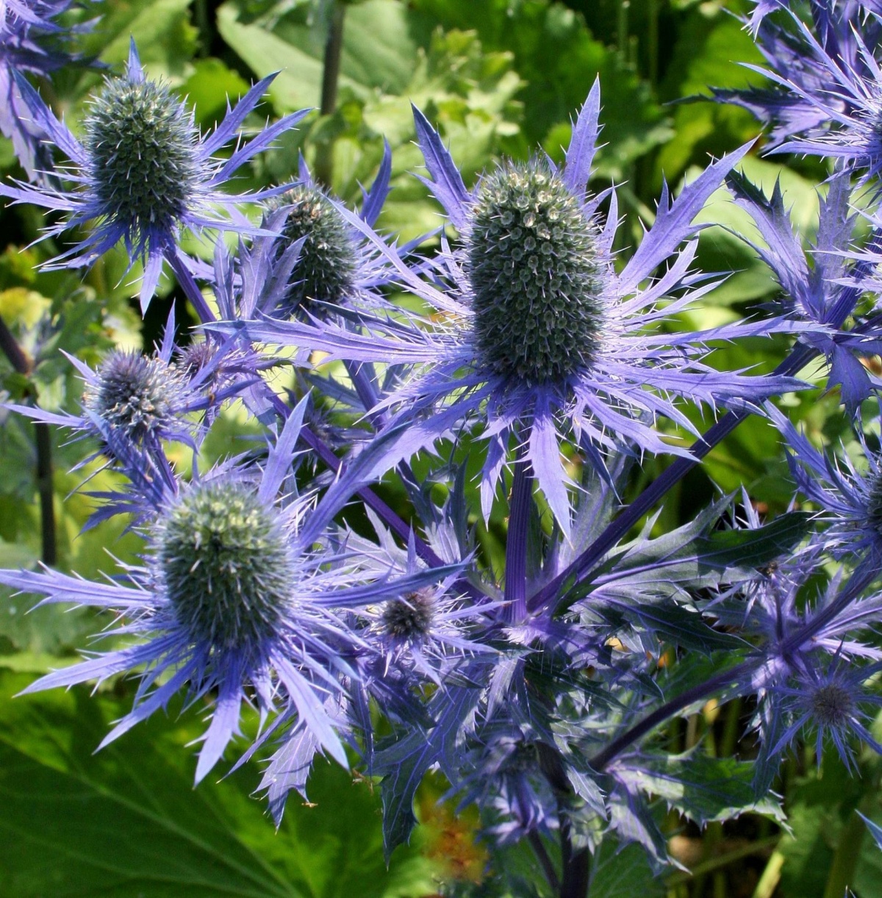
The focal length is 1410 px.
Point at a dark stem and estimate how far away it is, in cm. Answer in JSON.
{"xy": [517, 538], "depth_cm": 24.4}
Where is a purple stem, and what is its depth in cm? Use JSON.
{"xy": [741, 668], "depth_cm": 25.8}
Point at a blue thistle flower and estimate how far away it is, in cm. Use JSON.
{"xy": [542, 318], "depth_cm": 23.2}
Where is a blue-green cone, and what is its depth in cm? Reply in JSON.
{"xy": [533, 276], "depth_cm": 23.2}
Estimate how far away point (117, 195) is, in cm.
25.2
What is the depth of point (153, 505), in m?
0.24
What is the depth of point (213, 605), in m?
0.22
